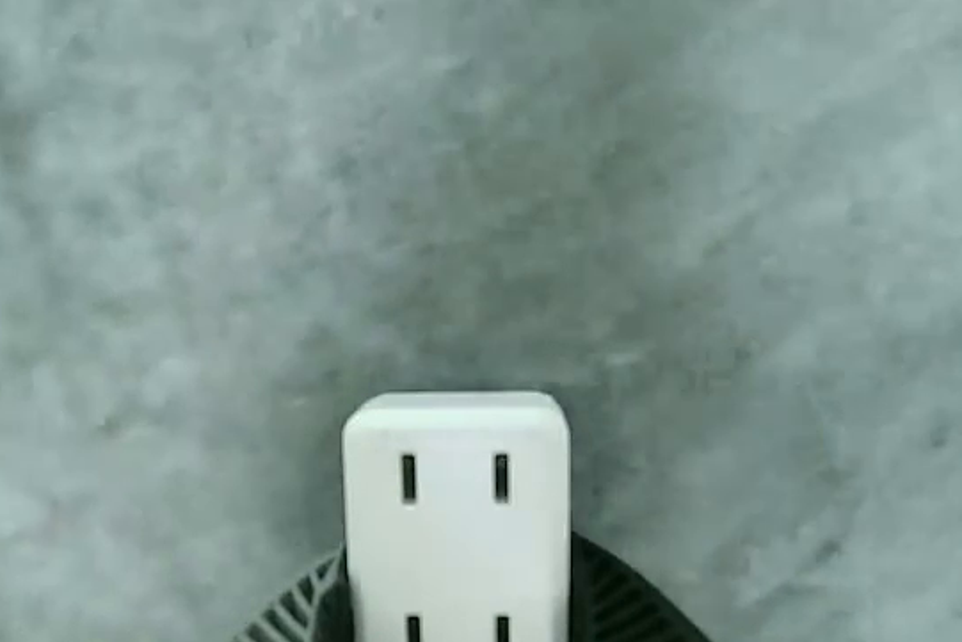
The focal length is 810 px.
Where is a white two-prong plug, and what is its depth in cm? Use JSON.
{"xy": [457, 477], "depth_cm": 9.6}
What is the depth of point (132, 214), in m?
0.10
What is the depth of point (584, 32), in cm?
9.3
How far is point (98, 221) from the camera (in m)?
0.10
